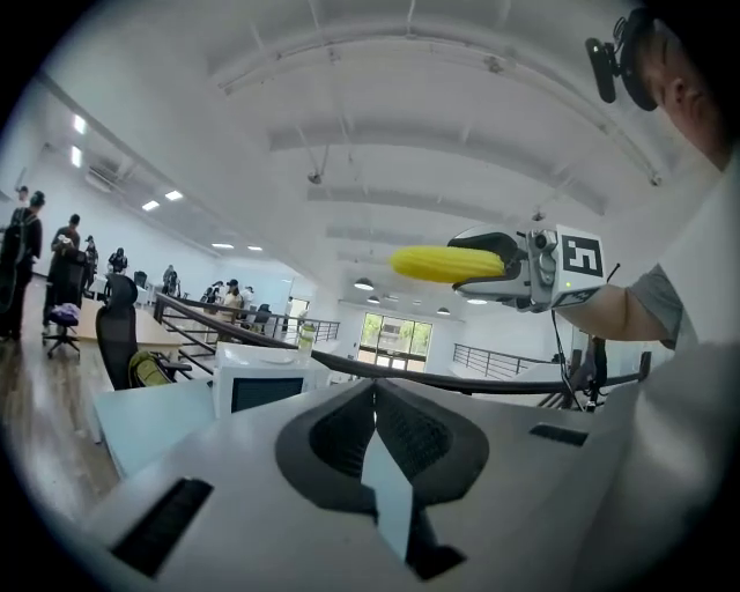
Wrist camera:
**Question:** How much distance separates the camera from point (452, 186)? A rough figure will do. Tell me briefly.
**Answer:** That's 2.7 m.

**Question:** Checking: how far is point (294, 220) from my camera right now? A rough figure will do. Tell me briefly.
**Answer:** 3.5 m, roughly.

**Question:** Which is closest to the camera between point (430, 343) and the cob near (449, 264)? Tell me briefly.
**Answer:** Should be the cob near (449, 264).

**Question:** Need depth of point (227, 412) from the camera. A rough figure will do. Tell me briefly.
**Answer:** The camera is 0.4 m from point (227, 412).

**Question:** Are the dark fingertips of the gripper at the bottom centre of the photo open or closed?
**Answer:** Closed, tips together

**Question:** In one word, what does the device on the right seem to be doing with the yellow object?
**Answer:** Grasping

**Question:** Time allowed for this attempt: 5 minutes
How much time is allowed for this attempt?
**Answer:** The attempt is allowed 5 minutes.

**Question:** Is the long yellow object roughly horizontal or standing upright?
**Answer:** Roughly horizontal

